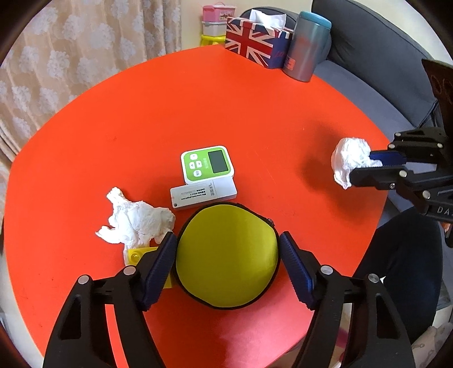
Tell me how wide the green timer is. A rough figure will do. 0.05 metres
Estimate the distance between the camera and the green timer. A rough figure will do. 0.17 metres
